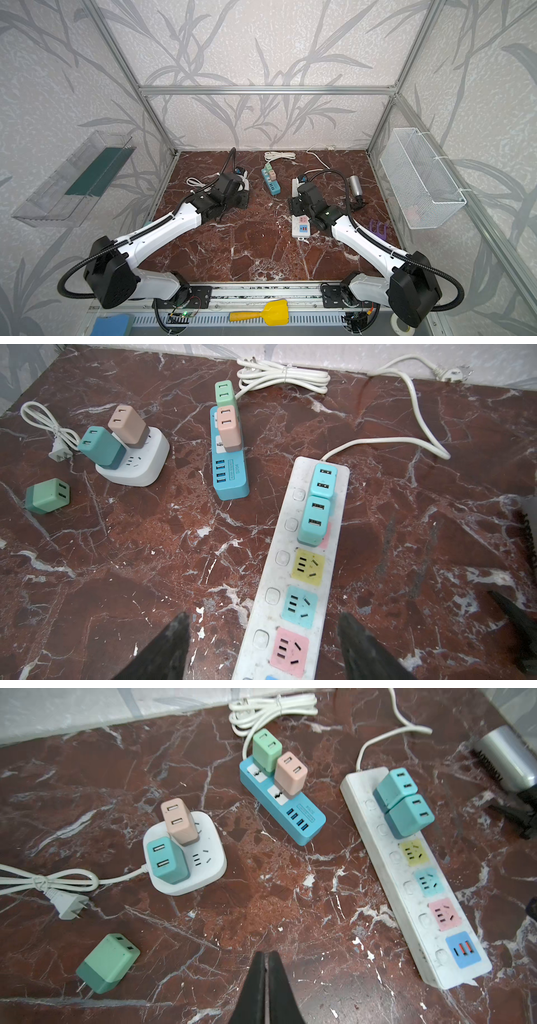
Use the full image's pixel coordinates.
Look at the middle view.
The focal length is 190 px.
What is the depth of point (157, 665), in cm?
6.7
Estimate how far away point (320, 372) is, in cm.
35.1
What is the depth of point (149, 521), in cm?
29.7
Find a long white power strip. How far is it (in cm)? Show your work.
Location: (276, 576)
Edges: (264, 566), (331, 583)
Apparent size = √((331 - 264)² + (583 - 566)²) = 69 px
Physical size ≈ 7.8 cm
Depth = focal length × physical size / apparent size = 190 × 7.8 / 69 = 21.5 cm
